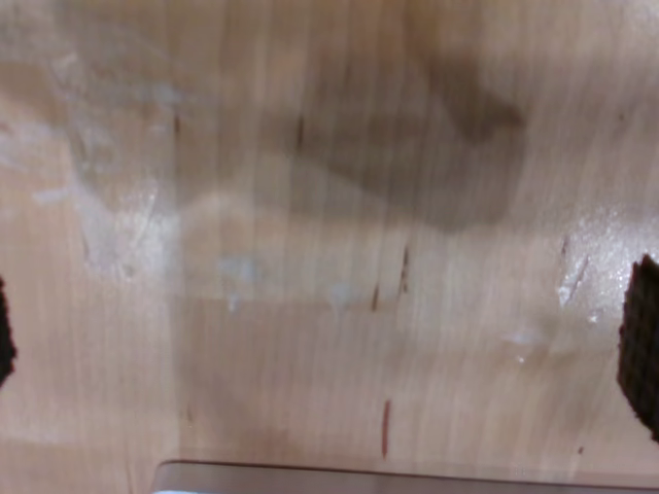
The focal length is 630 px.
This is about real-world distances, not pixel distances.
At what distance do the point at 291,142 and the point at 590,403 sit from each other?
0.084 m

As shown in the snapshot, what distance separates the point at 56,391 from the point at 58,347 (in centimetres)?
1.3

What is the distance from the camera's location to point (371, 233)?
115mm

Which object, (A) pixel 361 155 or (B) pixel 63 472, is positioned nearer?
(A) pixel 361 155

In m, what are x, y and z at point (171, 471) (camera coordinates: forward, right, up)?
(0.146, -0.038, -0.052)

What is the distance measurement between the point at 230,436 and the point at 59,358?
4.0 centimetres

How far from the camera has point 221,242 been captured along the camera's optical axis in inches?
4.59

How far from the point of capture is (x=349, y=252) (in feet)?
0.384

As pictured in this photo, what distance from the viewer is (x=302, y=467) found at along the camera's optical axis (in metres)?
0.147

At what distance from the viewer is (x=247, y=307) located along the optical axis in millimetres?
124

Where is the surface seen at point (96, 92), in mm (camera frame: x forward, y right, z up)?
(103, -39, 25)

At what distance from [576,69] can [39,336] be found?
11.2cm

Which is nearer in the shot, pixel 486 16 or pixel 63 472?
pixel 486 16

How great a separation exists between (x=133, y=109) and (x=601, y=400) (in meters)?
0.109

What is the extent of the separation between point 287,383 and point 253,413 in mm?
12

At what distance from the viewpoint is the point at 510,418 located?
13.6 cm

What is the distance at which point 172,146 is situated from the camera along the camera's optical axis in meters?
0.107

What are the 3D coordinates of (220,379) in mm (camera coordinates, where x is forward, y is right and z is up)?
(133, -25, -29)

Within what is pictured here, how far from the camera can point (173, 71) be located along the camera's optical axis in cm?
10.1

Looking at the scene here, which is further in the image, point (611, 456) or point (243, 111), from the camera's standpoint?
point (611, 456)

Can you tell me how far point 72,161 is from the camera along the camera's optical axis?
0.109 meters
